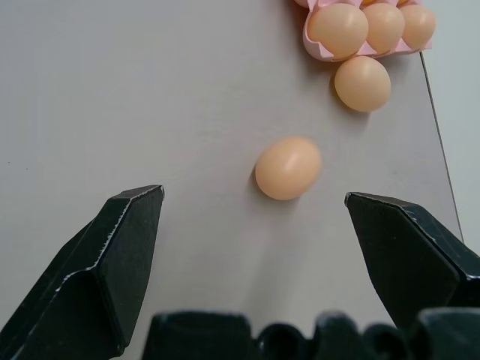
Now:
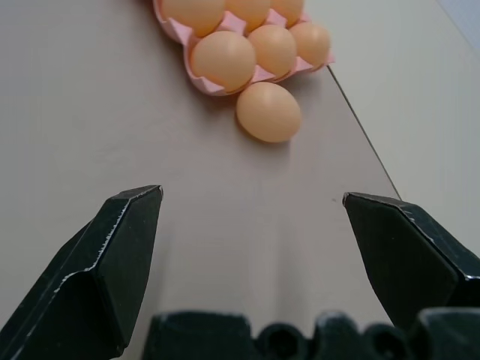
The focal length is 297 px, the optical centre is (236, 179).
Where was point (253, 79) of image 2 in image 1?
[358, 52]
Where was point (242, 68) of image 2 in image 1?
[354, 41]
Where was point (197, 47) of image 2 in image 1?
[318, 14]
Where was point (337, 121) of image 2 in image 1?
[414, 106]
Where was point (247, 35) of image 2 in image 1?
[362, 9]
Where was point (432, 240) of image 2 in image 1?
on the gripper
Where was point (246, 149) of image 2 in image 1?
[334, 112]
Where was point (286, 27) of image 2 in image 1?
[397, 6]
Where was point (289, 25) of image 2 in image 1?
[399, 5]
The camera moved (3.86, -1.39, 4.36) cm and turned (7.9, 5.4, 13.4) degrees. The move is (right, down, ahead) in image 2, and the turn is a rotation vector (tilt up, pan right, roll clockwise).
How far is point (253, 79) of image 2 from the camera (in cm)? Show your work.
In image 1: (358, 52)
Lens distortion: small
Without the rotation = (358, 52) rotated by (-7.9, -5.4, -13.4) degrees = (296, 81)
Shift in x = 296 - 253 = 43 px
Pixels from centre = 296 - 236 = 60 px
Depth = (focal length * move right - pixels from centre * move ahead) / shift = (297 * 3.86 - 60 * 4.36) / 43 = (1146.42 - 261.6) / 43 = 884.82 / 43 = 20.6 cm
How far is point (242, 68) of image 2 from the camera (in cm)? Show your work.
In image 1: (354, 41)
Lens distortion: small
Without the rotation = (354, 41) rotated by (-7.9, -5.4, -13.4) degrees = (290, 73)
Shift in x = 290 - 242 = 48 px
Pixels from centre = 290 - 236 = 54 px
Depth = (focal length * move right - pixels from centre * move ahead) / shift = (297 * 3.86 - 54 * 4.36) / 48 = (1146.42 - 235.44) / 48 = 910.98 / 48 = 19.0 cm
